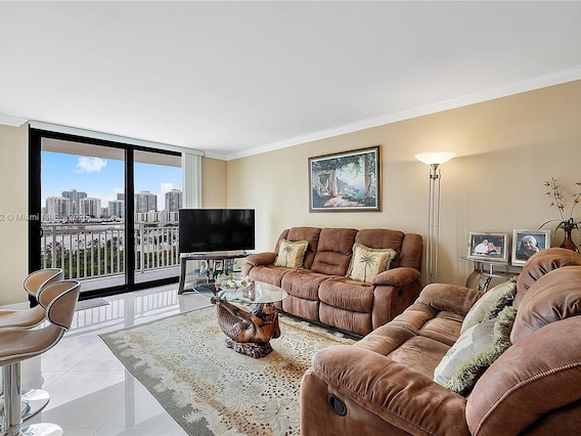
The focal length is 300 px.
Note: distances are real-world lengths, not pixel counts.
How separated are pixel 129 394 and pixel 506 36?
142 inches

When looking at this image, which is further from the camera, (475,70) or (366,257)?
(366,257)

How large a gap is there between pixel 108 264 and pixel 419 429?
544 centimetres

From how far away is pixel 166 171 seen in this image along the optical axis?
5475mm

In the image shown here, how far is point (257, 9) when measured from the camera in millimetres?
1806

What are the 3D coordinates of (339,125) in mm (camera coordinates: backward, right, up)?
(-4140, 662, 1273)

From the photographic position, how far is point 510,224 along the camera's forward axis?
2.97 m

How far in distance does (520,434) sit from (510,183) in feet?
9.12

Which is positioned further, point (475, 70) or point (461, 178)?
point (461, 178)

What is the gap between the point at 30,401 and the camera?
6.36 feet

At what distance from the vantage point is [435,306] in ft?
8.02

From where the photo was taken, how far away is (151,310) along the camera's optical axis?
386 centimetres

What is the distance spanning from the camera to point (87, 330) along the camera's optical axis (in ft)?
10.5

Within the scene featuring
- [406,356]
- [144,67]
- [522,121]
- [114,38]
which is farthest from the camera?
[522,121]

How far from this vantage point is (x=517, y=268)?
2947 mm

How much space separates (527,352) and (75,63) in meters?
3.26

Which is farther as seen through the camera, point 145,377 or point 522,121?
point 522,121

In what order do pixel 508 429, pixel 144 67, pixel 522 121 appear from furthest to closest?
pixel 522 121, pixel 144 67, pixel 508 429

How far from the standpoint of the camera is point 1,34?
1.98 meters

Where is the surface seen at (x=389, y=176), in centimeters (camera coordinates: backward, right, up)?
(-382, 124, 52)

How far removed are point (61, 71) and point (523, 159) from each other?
4.20 metres

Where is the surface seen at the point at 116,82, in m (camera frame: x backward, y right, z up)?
(-2.69, -1.59, 1.23)

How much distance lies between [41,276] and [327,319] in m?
2.53
